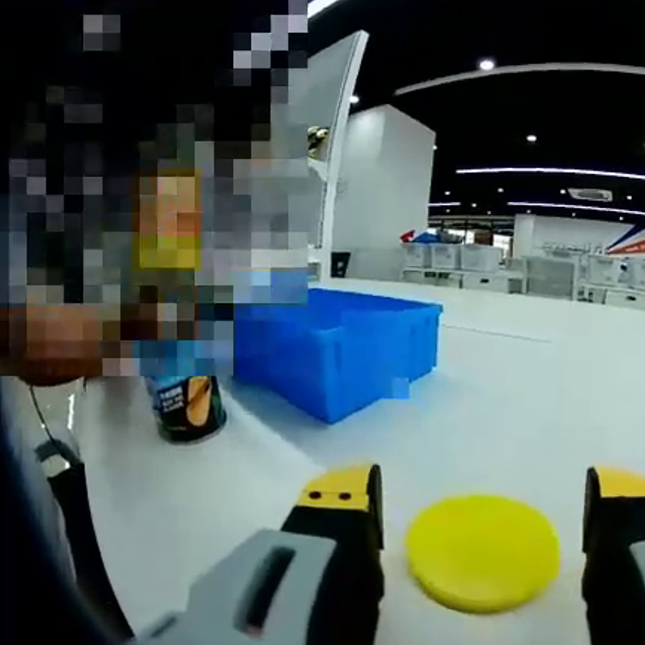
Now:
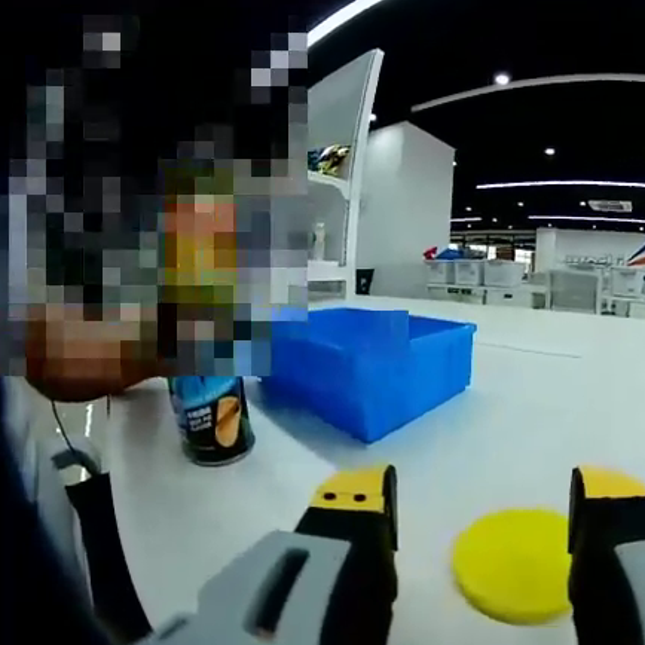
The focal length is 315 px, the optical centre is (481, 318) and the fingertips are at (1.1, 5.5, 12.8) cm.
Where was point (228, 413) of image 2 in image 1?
[199, 393]
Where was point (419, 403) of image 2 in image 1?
[384, 385]
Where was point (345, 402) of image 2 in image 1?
[309, 383]
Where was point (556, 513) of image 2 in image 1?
[524, 501]
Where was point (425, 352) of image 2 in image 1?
[391, 333]
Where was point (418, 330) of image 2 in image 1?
[384, 311]
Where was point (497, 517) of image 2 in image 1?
[458, 502]
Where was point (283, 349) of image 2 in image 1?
[246, 330]
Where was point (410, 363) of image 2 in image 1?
[376, 344]
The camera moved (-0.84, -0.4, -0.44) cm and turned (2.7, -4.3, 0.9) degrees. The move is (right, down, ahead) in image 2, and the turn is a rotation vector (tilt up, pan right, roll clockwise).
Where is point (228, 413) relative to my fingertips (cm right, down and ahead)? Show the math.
In image 1: (199, 393)
Lens distortion: too large to triangulate
Depth by eye ≈ 16.2 cm
Right of the camera ≈ -17.9 cm
Down from the camera ≈ 6.8 cm
From the fingertips = (right, down, depth) − fingertips = (-17.9, 6.8, 16.2) − (1.1, 5.5, 12.8) = (-19.0, 1.3, 3.4) cm
If I closed now, would that point be between the fingertips? no
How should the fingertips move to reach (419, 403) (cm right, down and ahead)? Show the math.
In image 1: (384, 385)
Lens distortion: small
Corrected for the turn = (384, 385) rotated by (-2.7, 4.3, -0.9) degrees = (410, 401)
Parallax in x = 410 − 419 = -9 px, too small to triangulate
Depth by eye ≈ 26.7 cm
Right of the camera ≈ -5.4 cm
Down from the camera ≈ 7.5 cm
From the fingertips = (right, down, depth) − fingertips = (-5.4, 7.5, 26.7) − (1.1, 5.5, 12.8) = (-6.5, 2.0, 13.9) cm
If I closed now, would that point be between the fingertips? no
